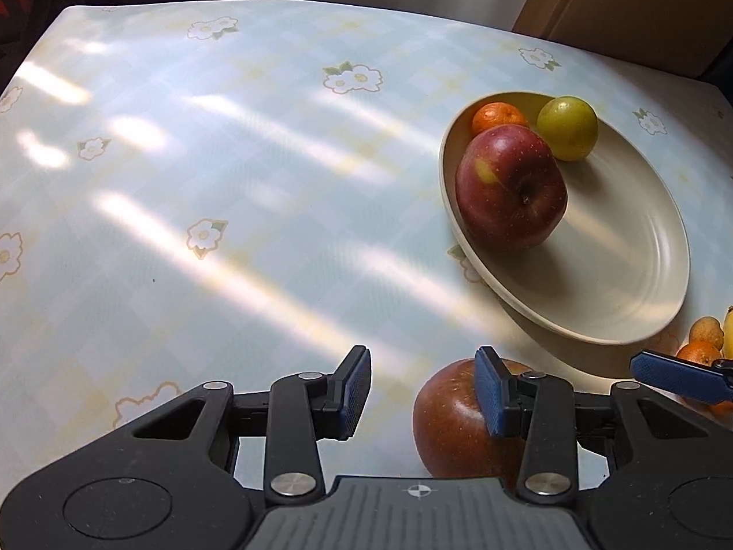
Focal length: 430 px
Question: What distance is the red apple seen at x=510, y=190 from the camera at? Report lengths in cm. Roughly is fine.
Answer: 21 centimetres.

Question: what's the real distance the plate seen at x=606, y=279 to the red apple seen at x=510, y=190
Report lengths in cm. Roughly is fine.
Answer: 11 centimetres.

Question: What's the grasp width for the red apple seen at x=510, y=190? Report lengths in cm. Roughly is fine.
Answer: 6 centimetres.

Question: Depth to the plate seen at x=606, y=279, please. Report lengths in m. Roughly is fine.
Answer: 0.27 metres.

